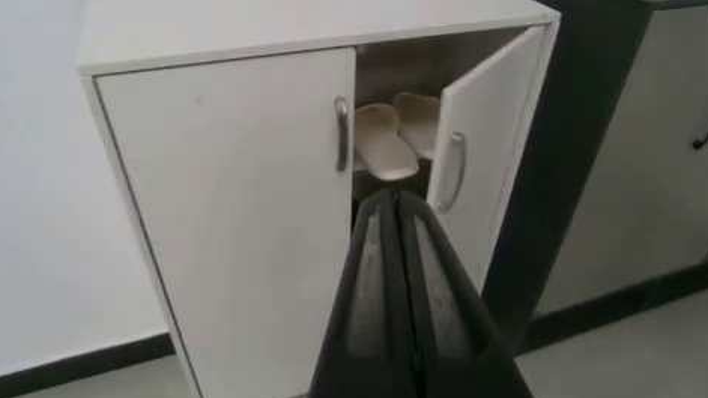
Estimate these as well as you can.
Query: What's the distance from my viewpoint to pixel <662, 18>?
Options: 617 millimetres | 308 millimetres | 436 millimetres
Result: 617 millimetres
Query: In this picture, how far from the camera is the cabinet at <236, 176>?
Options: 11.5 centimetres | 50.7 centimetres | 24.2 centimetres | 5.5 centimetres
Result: 50.7 centimetres
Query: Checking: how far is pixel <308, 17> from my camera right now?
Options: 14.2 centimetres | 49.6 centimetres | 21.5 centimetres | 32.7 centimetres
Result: 49.6 centimetres
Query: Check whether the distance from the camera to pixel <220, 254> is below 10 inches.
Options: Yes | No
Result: No
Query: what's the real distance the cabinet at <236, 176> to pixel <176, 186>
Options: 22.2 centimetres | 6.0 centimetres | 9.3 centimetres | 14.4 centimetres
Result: 6.0 centimetres
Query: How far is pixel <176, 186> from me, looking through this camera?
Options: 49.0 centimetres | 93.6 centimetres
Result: 49.0 centimetres
